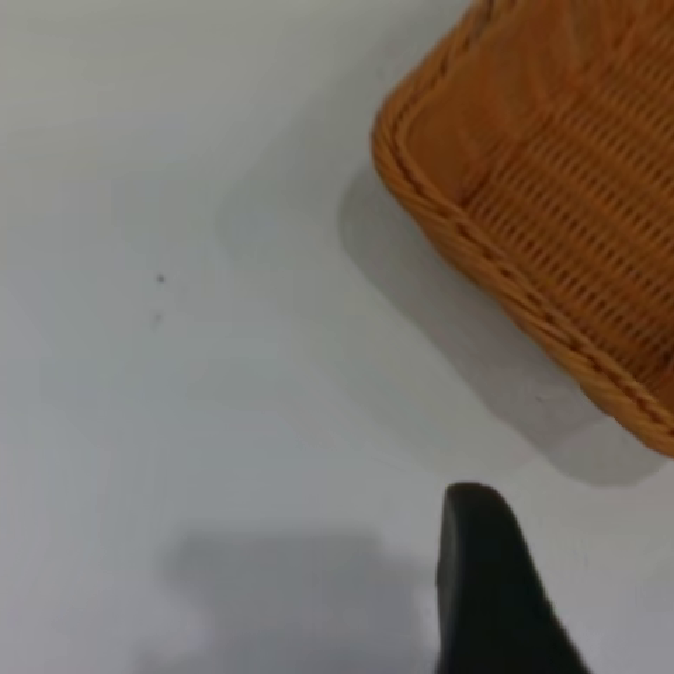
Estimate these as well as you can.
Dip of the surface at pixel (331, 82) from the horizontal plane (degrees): 0 deg
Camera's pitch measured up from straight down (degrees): 15 deg
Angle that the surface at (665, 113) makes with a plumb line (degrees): 89 deg
